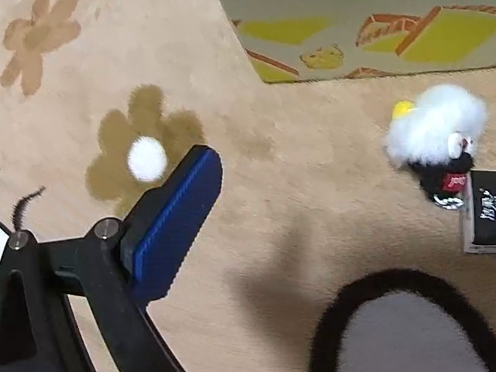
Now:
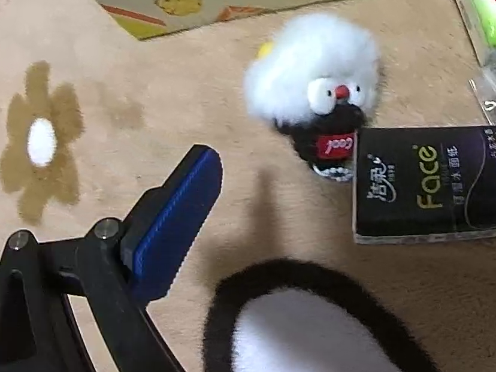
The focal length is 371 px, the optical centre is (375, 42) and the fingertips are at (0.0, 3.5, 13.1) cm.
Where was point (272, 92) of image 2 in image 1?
[423, 140]
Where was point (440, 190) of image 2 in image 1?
out of view
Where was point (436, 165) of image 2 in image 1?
out of view
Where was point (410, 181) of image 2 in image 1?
out of view
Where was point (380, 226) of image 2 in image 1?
[488, 238]
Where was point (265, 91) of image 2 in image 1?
[417, 139]
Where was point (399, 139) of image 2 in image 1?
out of view
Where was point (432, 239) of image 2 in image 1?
out of view
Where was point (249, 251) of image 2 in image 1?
[370, 262]
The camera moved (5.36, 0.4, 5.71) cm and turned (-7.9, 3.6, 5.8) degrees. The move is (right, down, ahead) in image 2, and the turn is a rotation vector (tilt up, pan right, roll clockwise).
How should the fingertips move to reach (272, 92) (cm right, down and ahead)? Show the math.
Same point in image 1: (423, 140)
Lens distortion: small
Without the rotation = (423, 140) rotated by (7.9, -3.6, -5.8) degrees = (405, 83)
Parallax in x = 405 - 272 = 133 px
Pixels from centre = 405 - 375 = 30 px
Depth = (focal length × move right - pixels from centre × move ahead) / parallax = (371 × 5.36 - 30 × 5.71) / 133 = (1988.56 - 171.3) / 133 = 1817.26 / 133 = 13.7 cm
Right of the camera = (x - centre x) × depth / focal length = (272 - 375) × 13.7 / 371 = -3.8 cm
Down from the camera = (y - centre y) × depth / focal length = (92 - 42) × 13.7 / 371 = 1.8 cm
From the fingertips = (right, down, depth) - fingertips = (-3.8, 1.8, 13.7) - (0.0, 3.5, 13.1) = (-3.8, -1.7, 0.6) cm
Would the fingertips close on that exact spot? maybe
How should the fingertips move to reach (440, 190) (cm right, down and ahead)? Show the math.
Same point in image 1: out of view, so can't triangulate
Estimated depth ≈ 12.8 cm
Right of the camera ≈ 2.4 cm
Down from the camera ≈ 5.5 cm
From the fingertips = (right, down, depth) - fingertips = (2.4, 5.5, 12.8) - (0.0, 3.5, 13.1) = (2.4, 2.0, -0.3) cm
Would the fingertips close on that exact spot? no
